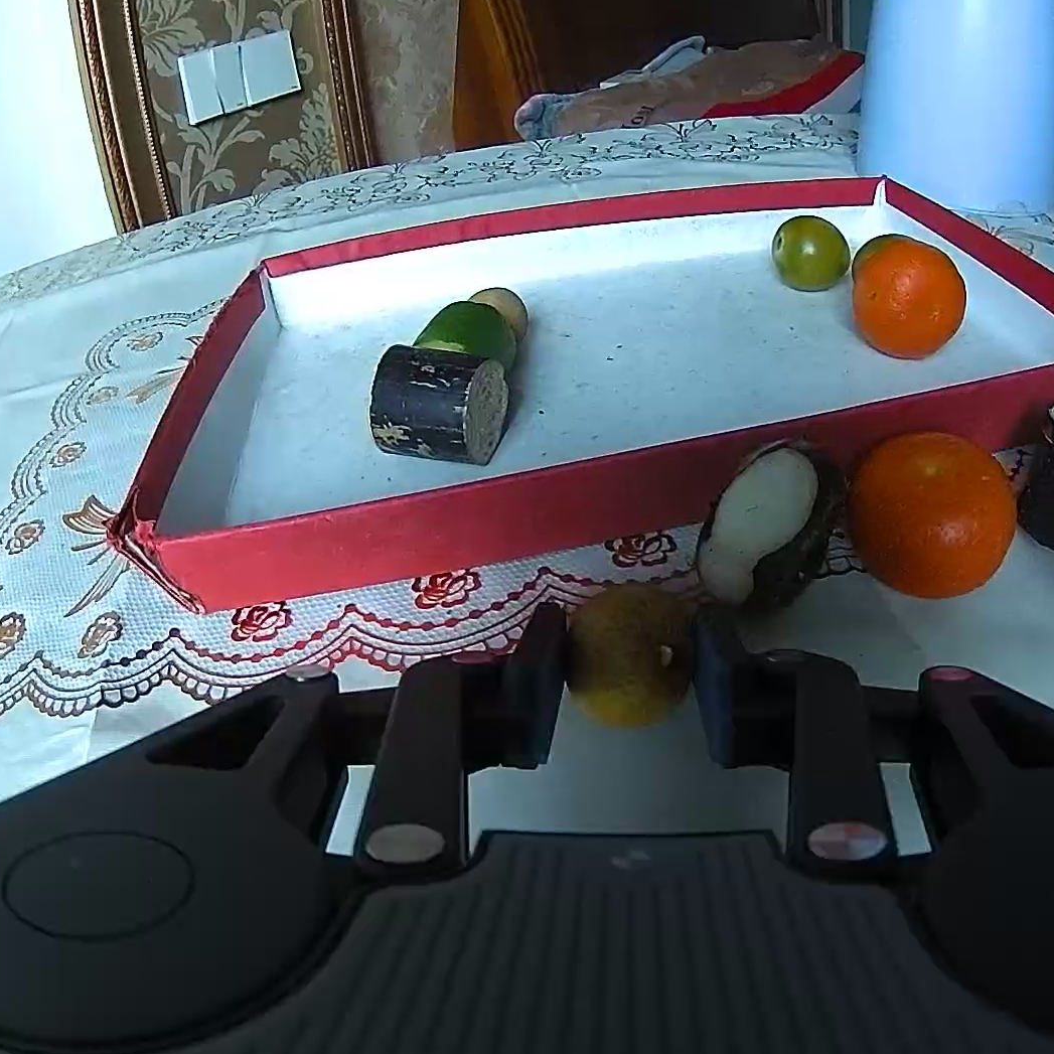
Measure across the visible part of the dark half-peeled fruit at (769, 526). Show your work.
Actual span ~ 2.7 cm
Endpoints: (716, 501), (824, 553)
Span in pixels = sqrt((824 - 716)**2 + (553 - 501)**2) = 120 px
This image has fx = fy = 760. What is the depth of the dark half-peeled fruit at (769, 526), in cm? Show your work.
Depth = focal length * actual span / span in pixels = 760 * 2.7 / 120 = 17.1 cm
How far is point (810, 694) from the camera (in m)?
0.089
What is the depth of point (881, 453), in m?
0.184
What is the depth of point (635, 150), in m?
0.563
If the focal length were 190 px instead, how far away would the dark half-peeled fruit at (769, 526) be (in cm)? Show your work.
Depth = focal length * actual span / span in pixels = 190 * 2.7 / 120 = 4.3 cm
